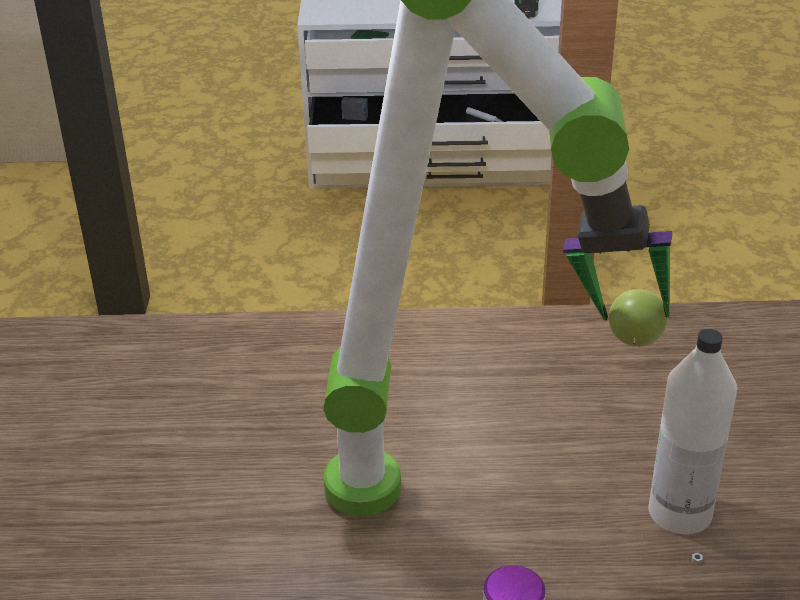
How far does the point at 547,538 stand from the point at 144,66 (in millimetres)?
3087

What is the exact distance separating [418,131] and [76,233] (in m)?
2.294

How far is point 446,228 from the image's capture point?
3.450 m

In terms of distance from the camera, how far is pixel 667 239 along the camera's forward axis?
142.9cm

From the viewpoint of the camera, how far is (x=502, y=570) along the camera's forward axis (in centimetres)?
148.6

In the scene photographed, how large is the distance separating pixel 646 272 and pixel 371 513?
68.76 inches

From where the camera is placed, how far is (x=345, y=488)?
170.6cm

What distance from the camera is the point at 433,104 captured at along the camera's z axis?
4.442ft

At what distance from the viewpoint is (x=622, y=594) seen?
5.223 ft

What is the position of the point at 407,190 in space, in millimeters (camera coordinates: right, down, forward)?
(9, -127, 1414)

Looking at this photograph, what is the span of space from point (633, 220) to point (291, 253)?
6.647 feet

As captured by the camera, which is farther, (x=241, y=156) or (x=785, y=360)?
(x=241, y=156)

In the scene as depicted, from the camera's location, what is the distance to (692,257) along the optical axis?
3315mm

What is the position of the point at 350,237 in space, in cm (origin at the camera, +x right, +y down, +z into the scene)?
(-13.9, -17.5, 342.1)

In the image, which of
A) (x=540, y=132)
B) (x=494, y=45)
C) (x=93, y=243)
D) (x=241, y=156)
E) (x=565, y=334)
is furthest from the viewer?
(x=241, y=156)

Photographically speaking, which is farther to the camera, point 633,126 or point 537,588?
point 633,126

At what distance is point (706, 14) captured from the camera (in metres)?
4.592

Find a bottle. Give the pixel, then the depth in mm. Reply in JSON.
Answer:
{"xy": [693, 438], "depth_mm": 1569}
